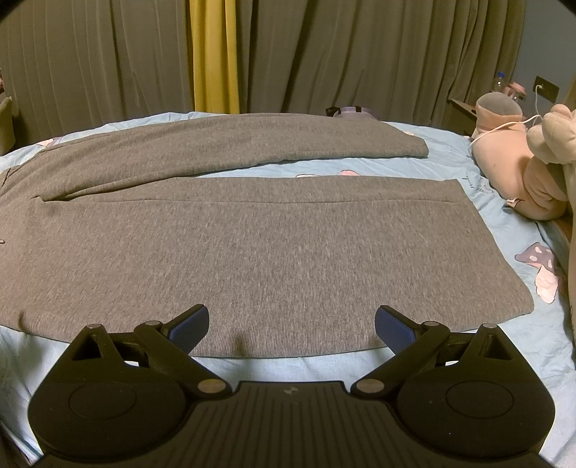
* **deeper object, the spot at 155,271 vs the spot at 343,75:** The spot at 343,75.
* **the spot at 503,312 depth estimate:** 21.5 cm.
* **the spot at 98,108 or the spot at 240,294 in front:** The spot at 240,294.
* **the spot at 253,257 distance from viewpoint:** 25.0 cm.
